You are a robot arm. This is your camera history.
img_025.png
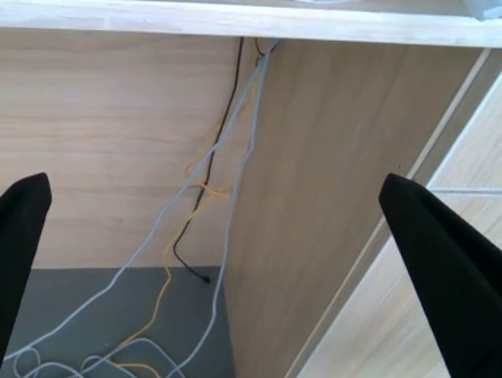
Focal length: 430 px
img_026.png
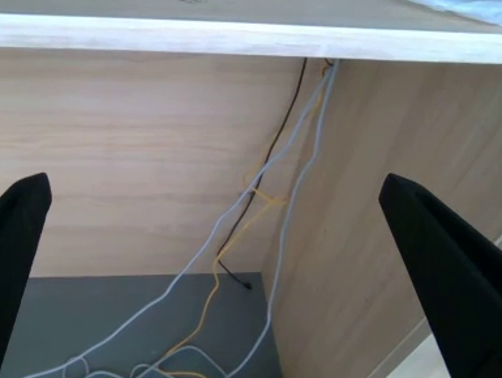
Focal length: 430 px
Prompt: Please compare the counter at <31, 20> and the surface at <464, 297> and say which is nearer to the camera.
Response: the surface at <464, 297>

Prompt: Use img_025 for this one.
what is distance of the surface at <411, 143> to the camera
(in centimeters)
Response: 40.3cm

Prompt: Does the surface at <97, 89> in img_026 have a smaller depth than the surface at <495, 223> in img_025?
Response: no

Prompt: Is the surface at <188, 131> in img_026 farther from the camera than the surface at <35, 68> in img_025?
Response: yes

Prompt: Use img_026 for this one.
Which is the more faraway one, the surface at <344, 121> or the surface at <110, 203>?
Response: the surface at <110, 203>

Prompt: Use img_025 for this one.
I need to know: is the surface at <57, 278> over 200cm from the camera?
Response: no

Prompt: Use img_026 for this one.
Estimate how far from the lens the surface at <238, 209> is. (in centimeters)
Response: 101.3cm

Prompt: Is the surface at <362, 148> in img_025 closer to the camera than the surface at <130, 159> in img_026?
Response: yes

